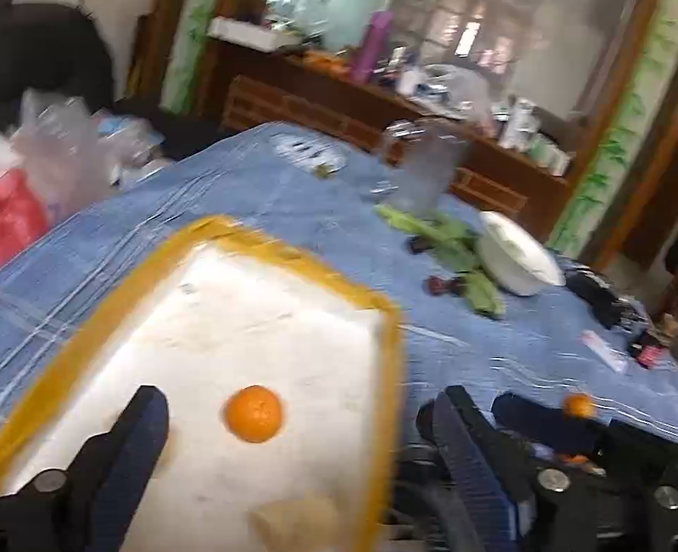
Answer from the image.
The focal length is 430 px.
Distance of the spot at (x=487, y=272) from camera < 40 cm? (yes/no)
=> No
Say how far the spot at (x=487, y=272) is from the spot at (x=3, y=51). I need it in cm. Round it. Answer in a sentence.
=> Going straight from the spot at (x=487, y=272) to the spot at (x=3, y=51) covers 113 cm.
Quick one: the spot at (x=198, y=137) or the spot at (x=22, y=60), which is farther out from the camera? Answer in a sentence.
=> From the camera's viewpoint, the farther of the spot at (x=22, y=60) and the spot at (x=198, y=137) is the spot at (x=198, y=137).
How much distance separates the camera from the spot at (x=3, y=51)? I need it in cm. Round it. Answer in a sentence.
=> The z-distance from the camera to the spot at (x=3, y=51) is 69 cm.
Is the spot at (x=511, y=149) out past 300 cm from the camera? (yes/no)
=> No
